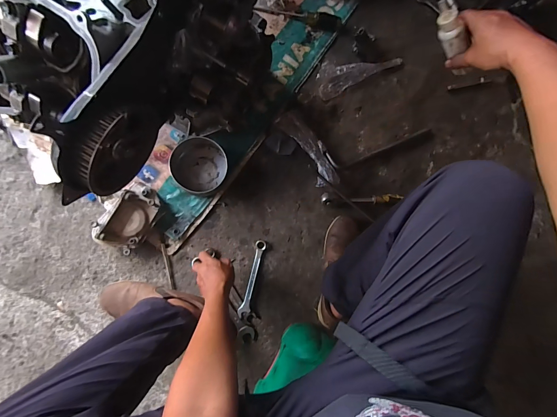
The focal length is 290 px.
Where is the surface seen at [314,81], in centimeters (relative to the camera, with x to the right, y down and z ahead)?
(10.2, -36.2, 82.2)

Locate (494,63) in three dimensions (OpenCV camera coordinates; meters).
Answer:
(0.314, -0.211, 0.422)

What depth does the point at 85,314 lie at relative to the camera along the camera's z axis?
719 millimetres

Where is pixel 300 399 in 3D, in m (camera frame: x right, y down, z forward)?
(0.033, 0.284, 0.430)

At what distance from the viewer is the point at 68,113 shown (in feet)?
0.931

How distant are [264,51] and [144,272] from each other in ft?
2.066

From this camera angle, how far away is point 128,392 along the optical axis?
405 millimetres

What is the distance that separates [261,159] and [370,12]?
542mm

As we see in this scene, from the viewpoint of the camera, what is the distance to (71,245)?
0.730 metres

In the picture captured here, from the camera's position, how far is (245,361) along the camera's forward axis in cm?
74.3

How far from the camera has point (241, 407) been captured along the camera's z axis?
387 mm

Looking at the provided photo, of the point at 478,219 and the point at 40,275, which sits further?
the point at 40,275

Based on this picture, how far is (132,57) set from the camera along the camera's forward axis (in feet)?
1.013

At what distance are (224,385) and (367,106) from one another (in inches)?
30.72

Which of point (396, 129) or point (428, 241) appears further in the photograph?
point (396, 129)

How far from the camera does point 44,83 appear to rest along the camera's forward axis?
0.333 meters

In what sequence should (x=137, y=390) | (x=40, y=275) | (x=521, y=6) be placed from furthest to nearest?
(x=521, y=6) → (x=40, y=275) → (x=137, y=390)

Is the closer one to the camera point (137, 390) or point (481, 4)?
point (137, 390)

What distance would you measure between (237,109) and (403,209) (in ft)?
1.539

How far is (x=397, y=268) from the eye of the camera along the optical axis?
0.420m

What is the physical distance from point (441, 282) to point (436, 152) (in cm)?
59.3

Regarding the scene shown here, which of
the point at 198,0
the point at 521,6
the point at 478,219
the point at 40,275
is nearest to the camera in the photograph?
the point at 478,219

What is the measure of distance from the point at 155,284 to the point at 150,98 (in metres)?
0.515
